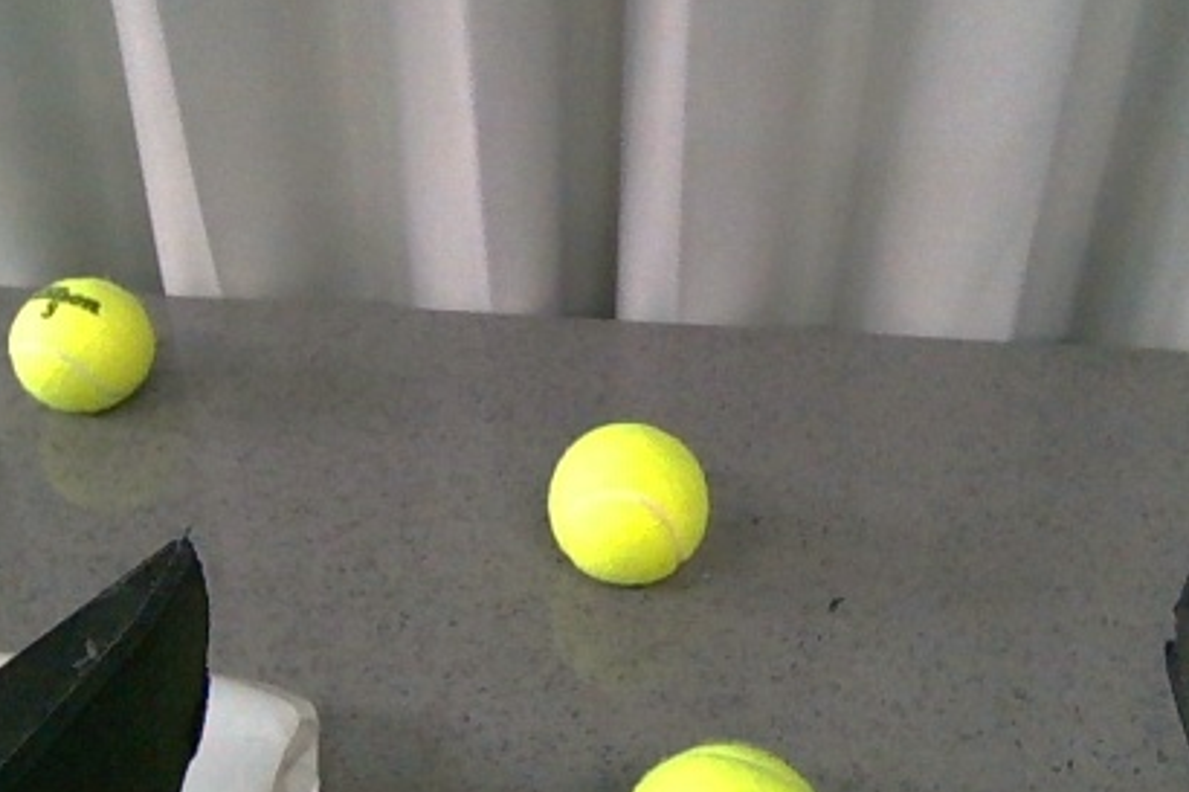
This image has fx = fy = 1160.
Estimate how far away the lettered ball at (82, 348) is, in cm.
58.4
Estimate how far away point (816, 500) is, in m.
0.55
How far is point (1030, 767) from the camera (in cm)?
41.7
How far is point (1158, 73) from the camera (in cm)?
63.0
